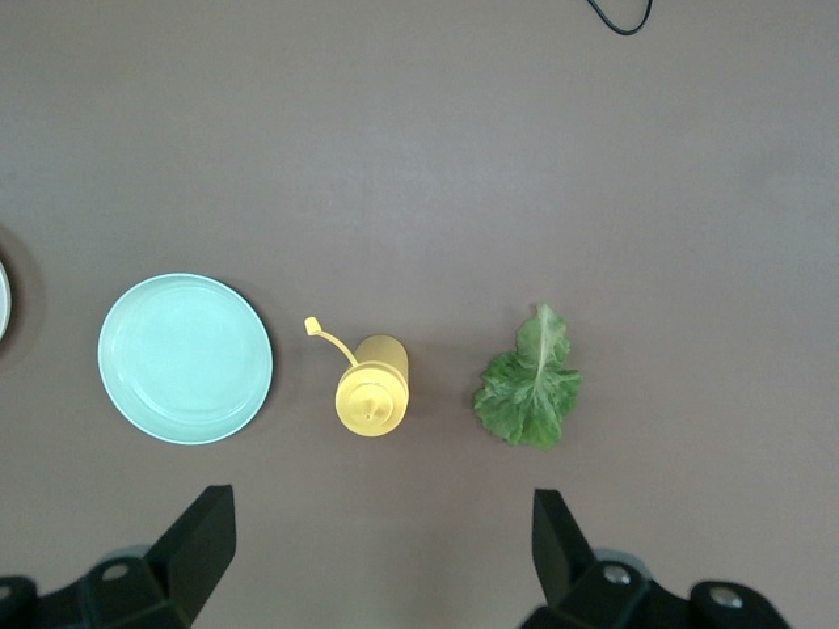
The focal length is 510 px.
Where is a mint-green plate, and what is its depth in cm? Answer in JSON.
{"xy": [185, 346], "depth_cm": 58.7}
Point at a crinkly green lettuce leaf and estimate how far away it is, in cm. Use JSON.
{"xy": [526, 396], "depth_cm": 57.2}
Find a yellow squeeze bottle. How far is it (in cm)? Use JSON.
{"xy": [371, 399], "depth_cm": 42.3}
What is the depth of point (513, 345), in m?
0.59
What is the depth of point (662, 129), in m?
0.56
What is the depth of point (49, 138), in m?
0.56
